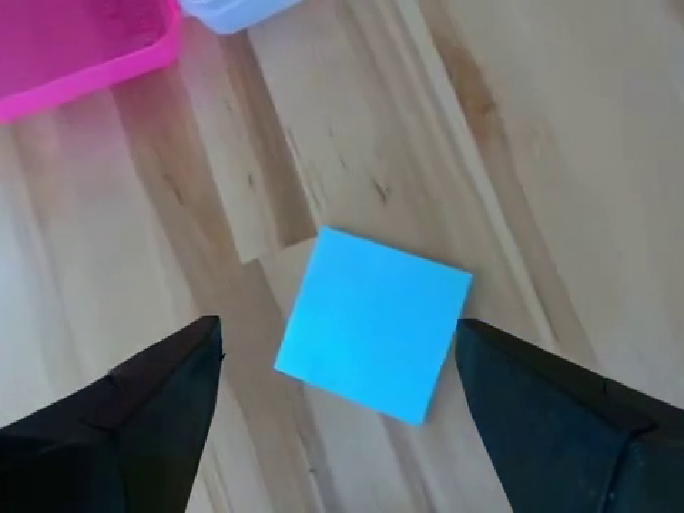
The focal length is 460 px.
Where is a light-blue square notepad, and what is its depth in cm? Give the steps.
Pixel: (381, 298)
Endpoints: (347, 398), (397, 250)
Span in the image = √((397 - 347)² + (398 - 250)²) = 156 px
True span ≈ 7.7 cm
Distance = focal length × true span / span in the image = 460 × 7.7 / 156 = 22.7 cm
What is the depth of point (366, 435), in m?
0.229
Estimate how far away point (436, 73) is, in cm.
23.4
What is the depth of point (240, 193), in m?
0.251
